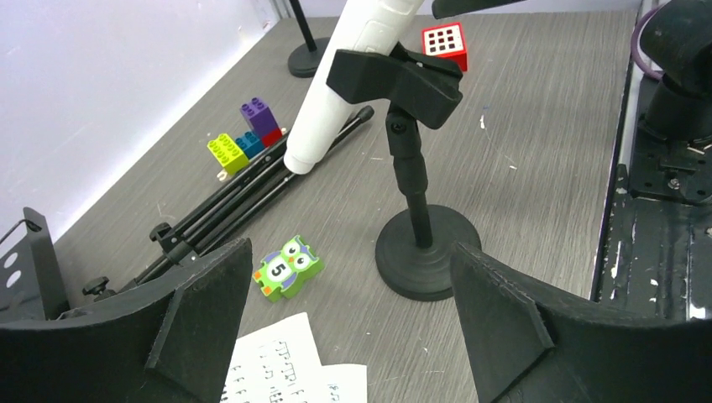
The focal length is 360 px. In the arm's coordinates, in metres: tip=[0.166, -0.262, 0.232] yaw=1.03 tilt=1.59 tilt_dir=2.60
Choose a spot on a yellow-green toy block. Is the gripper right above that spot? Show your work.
Yellow-green toy block: at (231, 157)
Spot straight below the gripper: (420, 387)
Gap right in the image ~ -0.201 m
Gap up in the image ~ 0.267 m
Image right, in the arm's axes = (cos(yaw), sin(yaw)) = (cos(1.03), sin(1.03)) = (0.515, 0.857)
Image up, in the arm's axes = (-sin(yaw), cos(yaw)) = (-0.857, 0.515)
Move = gap right * image right + gap up * image up = -0.201 * (0.515, 0.857) + 0.267 * (-0.857, 0.515) = (-0.332, -0.035) m
Target = tip + move = (0.166, -0.262) + (-0.332, -0.035) = (-0.166, -0.297) m
Length of the move = sqrt((-0.332)**2 + (-0.035)**2) = 0.334 m
Lined up (within 0.02 m)? 0.334 >= 0.02, so no
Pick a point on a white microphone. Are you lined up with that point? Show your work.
White microphone: at (374, 21)
Spot straight below the gripper: (420, 387)
Gap right in the image ~ 0.024 m (measured parallel to the ground, though from here the point appears left of the landing spot)
Gap up in the image ~ 0.118 m
Image right, in the arm's axes = (cos(yaw), sin(yaw)) = (cos(1.03), sin(1.03)) = (0.515, 0.857)
Image up, in the arm's axes = (-sin(yaw), cos(yaw)) = (-0.857, 0.515)
Move = gap right * image right + gap up * image up = 0.024 * (0.515, 0.857) + 0.118 * (-0.857, 0.515) = (-0.089, 0.081) m
Target = tip + move = (0.166, -0.262) + (-0.089, 0.081) = (0.077, -0.181) m
Length of the move = sqrt((-0.089)**2 + 0.081**2) = 0.120 m
Lined up (within 0.02 m)? 0.120 >= 0.02, so no
